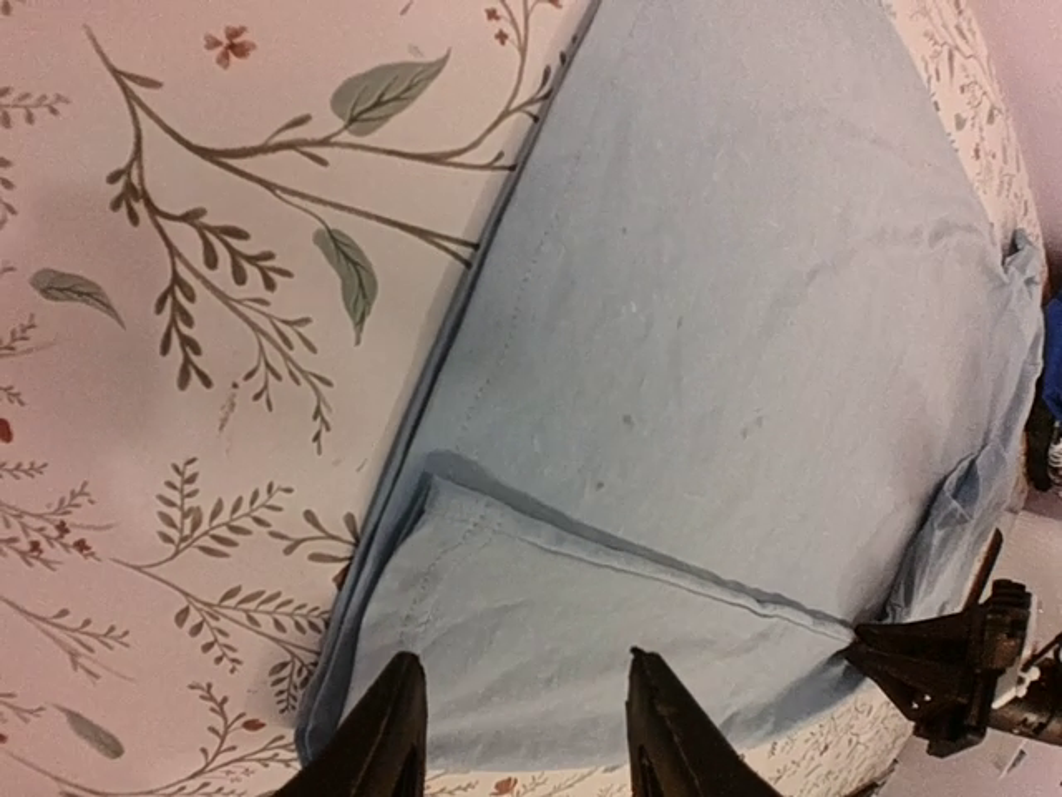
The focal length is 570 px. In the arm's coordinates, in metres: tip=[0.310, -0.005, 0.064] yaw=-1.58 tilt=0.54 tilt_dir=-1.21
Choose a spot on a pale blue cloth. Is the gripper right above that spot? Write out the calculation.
Pale blue cloth: pixel (747, 327)
Going straight down, the gripper lands at: (421, 541)
Offset right in the picture: about 0.126 m
Offset up in the picture: about 0.047 m
Picture right, in the arm's axes = (cos(yaw), sin(yaw)) = (cos(-1.58), sin(-1.58)) = (-0.009, -1.000)
Picture up, in the arm's axes = (-sin(yaw), cos(yaw)) = (1.000, -0.009)
Move = offset right * picture right + offset up * picture up = 0.126 * (-0.009, -1.000) + 0.047 * (1.000, -0.009) = (0.046, -0.126) m
Target = tip + move = (0.310, -0.005) + (0.046, -0.126) = (0.356, -0.131) m
Distance to move = sqrt(0.046^2 + (-0.126)^2) = 0.134 m
Lined up (within 0.02 m)? 0.134 >= 0.02, so no
